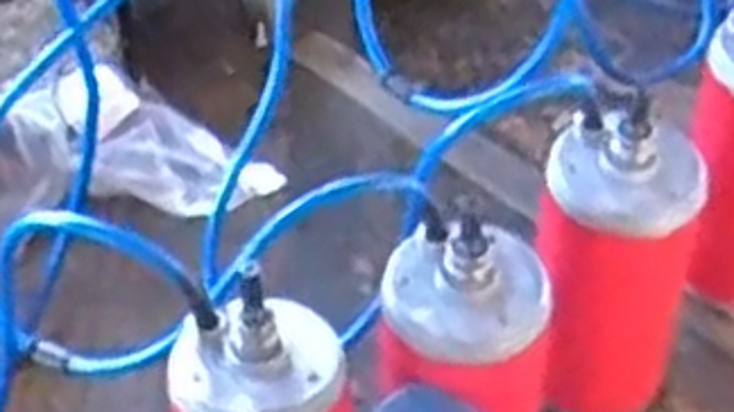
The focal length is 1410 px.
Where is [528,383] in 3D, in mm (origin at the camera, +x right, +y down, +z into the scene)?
(77, 84, 672)

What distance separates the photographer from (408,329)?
0.61 meters

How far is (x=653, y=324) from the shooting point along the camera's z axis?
0.79 meters

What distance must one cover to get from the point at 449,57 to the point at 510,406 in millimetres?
381

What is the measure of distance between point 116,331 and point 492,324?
0.921 ft

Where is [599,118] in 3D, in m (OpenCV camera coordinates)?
(0.111, -0.042, 0.674)

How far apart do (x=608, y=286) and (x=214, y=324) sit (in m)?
0.28

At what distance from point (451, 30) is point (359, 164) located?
129mm

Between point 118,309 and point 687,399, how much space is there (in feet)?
1.06

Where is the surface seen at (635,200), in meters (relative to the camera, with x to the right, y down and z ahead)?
(0.125, -0.003, 0.656)

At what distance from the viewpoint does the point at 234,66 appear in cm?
96.4

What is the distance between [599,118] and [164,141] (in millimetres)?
301

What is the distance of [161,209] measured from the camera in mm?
858

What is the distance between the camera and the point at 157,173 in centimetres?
86.0

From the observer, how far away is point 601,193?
2.160 feet

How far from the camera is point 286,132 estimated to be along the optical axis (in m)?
0.92

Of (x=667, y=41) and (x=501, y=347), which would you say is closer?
(x=501, y=347)

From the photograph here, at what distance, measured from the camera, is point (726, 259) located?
0.81 metres

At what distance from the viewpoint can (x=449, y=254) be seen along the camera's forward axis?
0.61 metres
